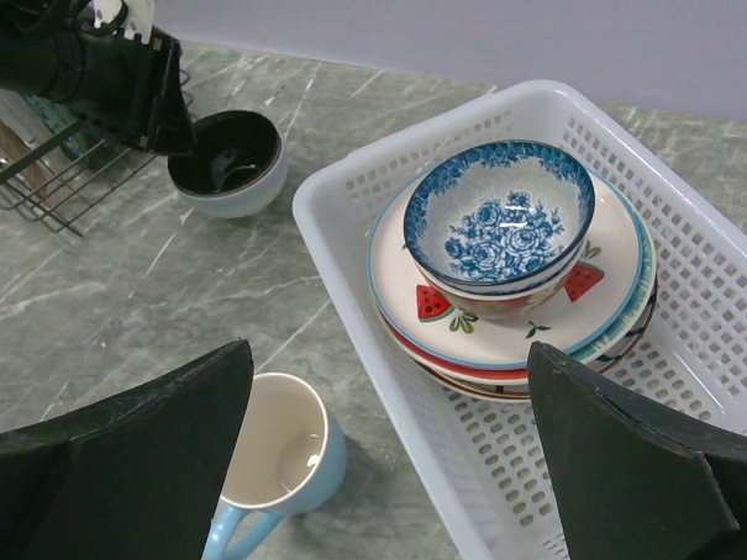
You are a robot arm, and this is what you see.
- how much further does the gripper need to advance to be level with the white perforated plastic bin located at 711,357
Use inches. Just the number.
= 4.6
- How far ahead, along the approach direction, is the blue floral bowl located at 500,215 from the gripper fingers (inches)? Just the number.
= 7.4
- Lateral offset direction of the light blue mug located at 287,469 relative to the TCP: left or right?
= left
- Estimate the distance between the camera and the light blue mug located at 287,469. Use inches. Just the number.
= 14.9
- The gripper needs to line up with the white perforated plastic bin located at 711,357; what side-to-side move does that take (inches)? Just the number. Positive means right.
= +9.3
- Which way is the blue floral bowl located at 500,215, left or right of the gripper jaws?
= right
